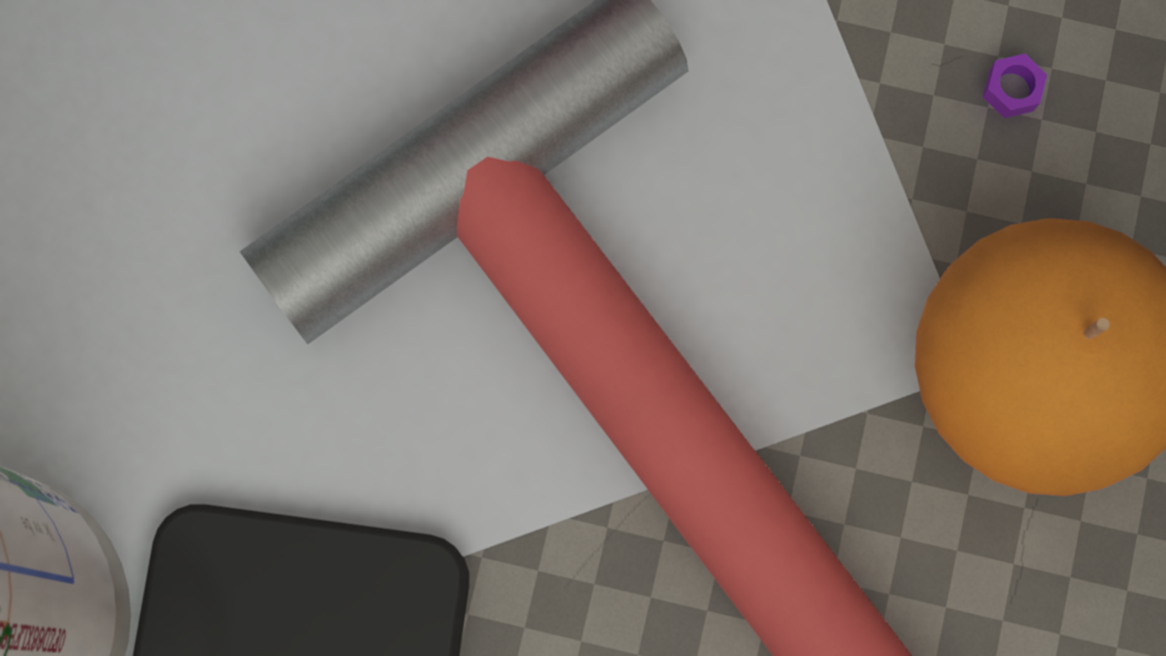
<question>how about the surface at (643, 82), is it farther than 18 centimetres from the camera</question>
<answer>yes</answer>
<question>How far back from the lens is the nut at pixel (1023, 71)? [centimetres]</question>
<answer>45 centimetres</answer>
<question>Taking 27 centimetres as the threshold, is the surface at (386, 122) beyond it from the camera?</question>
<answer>yes</answer>
